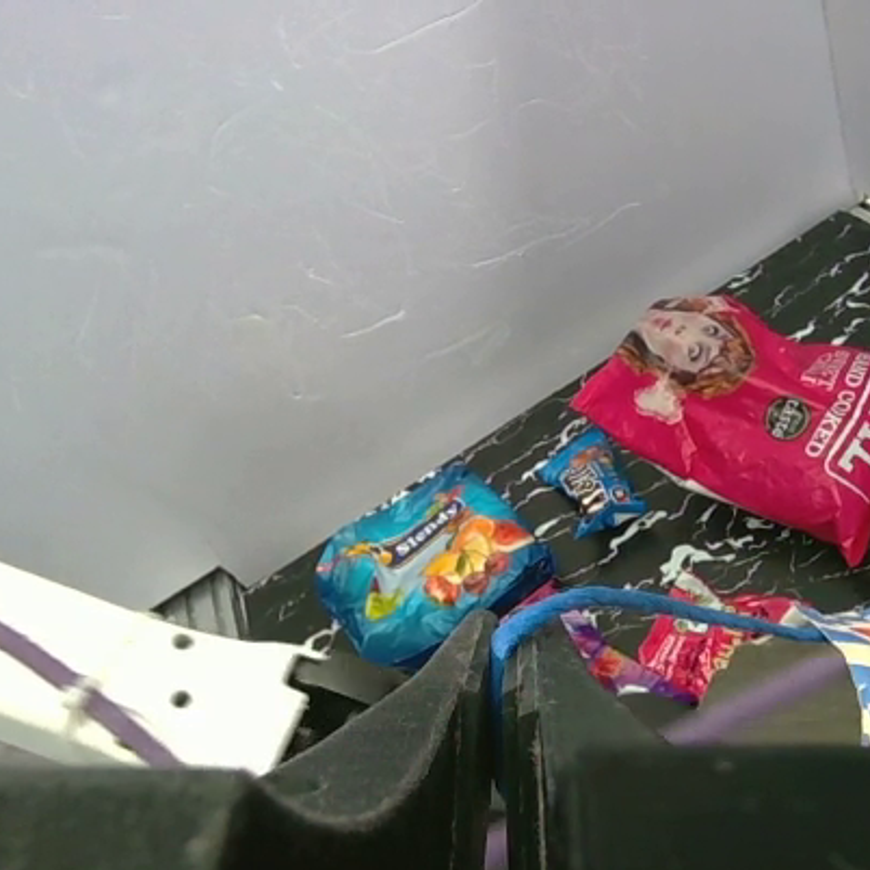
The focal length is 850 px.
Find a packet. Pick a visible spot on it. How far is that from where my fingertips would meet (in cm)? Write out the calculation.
Where the fingertips would meet: pixel (507, 623), depth ≈ 14.9 cm
Packet: pixel (444, 552), depth ≈ 67.1 cm
Forward = object depth - fingertip depth = 67.1 - 14.9 = 52.2 cm
Right of the fingertips ≈ -7.7 cm
Down from the fingertips ≈ 0.3 cm
Straight-line distance = √(forward² + right² + down²) = √(52.2² + (-7.7)² + 0.3²) = 52.8 cm
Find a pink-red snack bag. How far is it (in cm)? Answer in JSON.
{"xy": [799, 431], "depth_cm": 59.0}
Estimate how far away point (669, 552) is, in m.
0.653
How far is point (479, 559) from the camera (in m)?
0.646
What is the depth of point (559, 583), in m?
0.675
